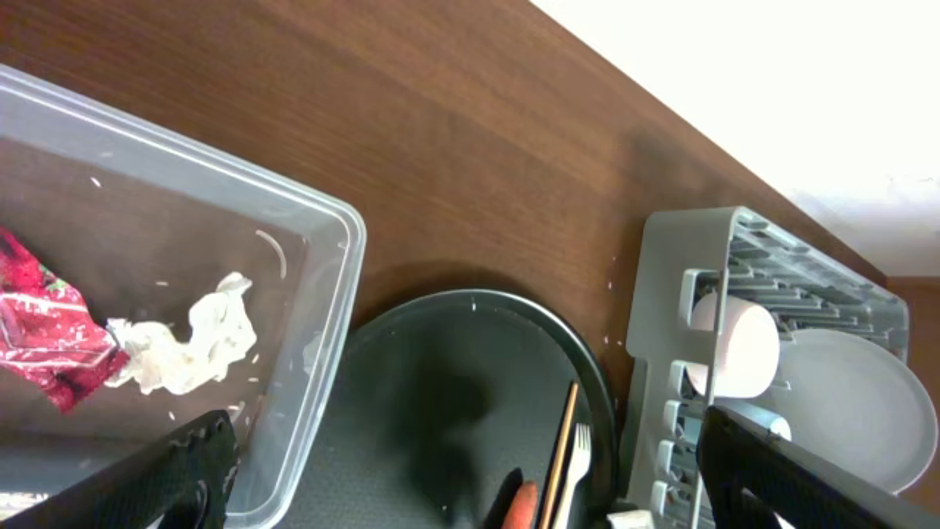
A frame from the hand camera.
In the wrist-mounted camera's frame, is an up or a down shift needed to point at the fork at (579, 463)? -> Go down.
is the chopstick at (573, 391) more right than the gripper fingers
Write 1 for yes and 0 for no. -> 1
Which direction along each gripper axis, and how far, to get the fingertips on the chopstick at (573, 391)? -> Shift 10.4 centimeters right, 25.6 centimeters down and 30.9 centimeters forward.
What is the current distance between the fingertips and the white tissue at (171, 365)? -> It's 27.0 centimeters.
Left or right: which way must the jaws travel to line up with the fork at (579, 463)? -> Going by the photo, right.
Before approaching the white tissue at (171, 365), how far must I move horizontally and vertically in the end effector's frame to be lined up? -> Move 18.4 centimeters left and 11.1 centimeters down.
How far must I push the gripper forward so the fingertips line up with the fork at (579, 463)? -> That'd be 27.1 centimeters.
